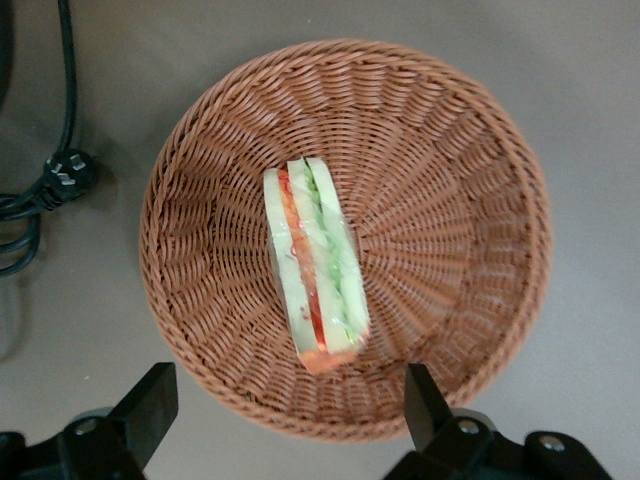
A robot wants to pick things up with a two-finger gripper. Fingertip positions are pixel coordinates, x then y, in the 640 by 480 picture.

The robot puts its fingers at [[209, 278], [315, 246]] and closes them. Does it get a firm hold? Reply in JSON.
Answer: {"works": false, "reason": "finger_hits_object"}

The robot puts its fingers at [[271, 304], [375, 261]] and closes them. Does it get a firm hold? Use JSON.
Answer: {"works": true}

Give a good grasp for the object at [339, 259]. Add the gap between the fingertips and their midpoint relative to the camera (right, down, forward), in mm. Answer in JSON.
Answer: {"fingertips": [[267, 300], [379, 264]], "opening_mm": 72, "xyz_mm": [0, 23, 237]}

